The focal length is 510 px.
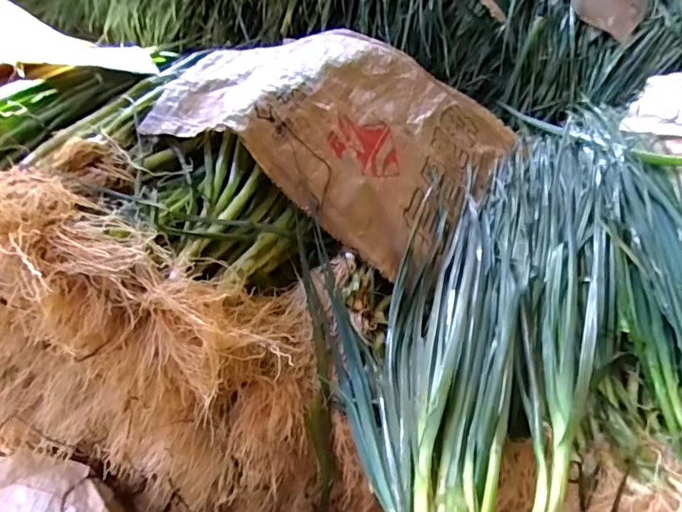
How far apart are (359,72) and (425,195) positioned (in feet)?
0.749

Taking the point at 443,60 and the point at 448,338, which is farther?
the point at 443,60

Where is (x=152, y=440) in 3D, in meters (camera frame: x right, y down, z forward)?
(-0.200, 0.196, 0.545)

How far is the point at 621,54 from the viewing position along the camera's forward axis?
113.7cm

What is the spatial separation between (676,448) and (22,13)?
116.6 centimetres

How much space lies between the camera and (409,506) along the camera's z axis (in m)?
0.380

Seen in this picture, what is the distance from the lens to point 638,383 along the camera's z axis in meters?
0.557

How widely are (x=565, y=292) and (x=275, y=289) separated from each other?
34.3cm

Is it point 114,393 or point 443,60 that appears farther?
point 443,60

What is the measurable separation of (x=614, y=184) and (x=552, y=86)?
537mm

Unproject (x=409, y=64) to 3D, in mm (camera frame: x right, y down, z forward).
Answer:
(123, -345, 917)

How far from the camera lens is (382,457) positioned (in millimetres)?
423

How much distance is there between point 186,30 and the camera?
3.944 ft

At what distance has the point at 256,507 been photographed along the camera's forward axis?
0.642 meters

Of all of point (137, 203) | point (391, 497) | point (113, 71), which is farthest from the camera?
point (113, 71)

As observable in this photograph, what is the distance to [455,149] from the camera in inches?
33.96

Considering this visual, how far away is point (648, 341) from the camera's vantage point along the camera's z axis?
1.869 feet

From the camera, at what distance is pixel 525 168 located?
0.866m

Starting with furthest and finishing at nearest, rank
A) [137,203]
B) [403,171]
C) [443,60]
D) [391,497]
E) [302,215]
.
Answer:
[443,60]
[403,171]
[302,215]
[137,203]
[391,497]

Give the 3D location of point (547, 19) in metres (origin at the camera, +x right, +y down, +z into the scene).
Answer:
(0.509, -0.582, 1.248)

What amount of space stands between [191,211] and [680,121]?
63.7 cm

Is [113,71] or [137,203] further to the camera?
[113,71]

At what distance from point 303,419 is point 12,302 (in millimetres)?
294
